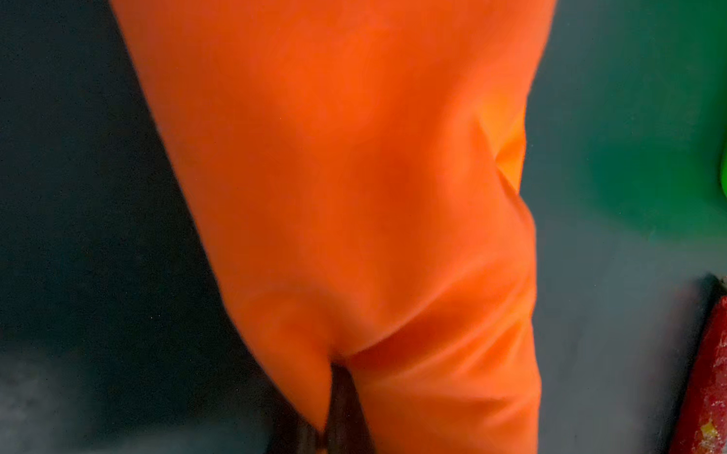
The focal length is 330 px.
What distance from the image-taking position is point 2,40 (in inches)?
2.25

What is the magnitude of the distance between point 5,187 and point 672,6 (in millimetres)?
306

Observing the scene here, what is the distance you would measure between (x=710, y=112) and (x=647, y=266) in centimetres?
11.3

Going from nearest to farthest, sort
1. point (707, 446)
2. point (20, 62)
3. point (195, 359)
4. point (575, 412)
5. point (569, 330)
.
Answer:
point (20, 62) < point (195, 359) < point (569, 330) < point (575, 412) < point (707, 446)

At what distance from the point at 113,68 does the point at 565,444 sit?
0.304 meters

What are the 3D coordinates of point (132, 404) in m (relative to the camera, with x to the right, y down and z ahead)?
(-0.065, 0.047, 0.088)

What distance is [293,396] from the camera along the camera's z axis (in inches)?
3.41

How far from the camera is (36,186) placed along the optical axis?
0.217 feet

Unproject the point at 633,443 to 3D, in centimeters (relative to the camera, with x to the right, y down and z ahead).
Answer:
(22.2, 16.7, 31.4)

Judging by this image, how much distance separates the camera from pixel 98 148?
0.071 m

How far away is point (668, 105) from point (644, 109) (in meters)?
0.030

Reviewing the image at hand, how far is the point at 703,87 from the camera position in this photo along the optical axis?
0.243m

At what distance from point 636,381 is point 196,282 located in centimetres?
33.5

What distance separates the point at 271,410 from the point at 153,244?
68 mm

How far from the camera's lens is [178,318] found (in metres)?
0.091

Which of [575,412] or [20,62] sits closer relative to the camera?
[20,62]

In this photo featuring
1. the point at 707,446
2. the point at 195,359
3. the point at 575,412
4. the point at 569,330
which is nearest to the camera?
the point at 195,359

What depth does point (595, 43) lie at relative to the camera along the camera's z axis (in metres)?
0.165

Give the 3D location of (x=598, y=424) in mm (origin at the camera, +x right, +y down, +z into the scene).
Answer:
(163, 129, 263)

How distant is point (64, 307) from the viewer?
7.5 centimetres

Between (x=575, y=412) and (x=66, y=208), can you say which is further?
(x=575, y=412)

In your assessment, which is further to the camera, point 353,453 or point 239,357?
point 239,357

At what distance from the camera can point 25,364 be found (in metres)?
0.073
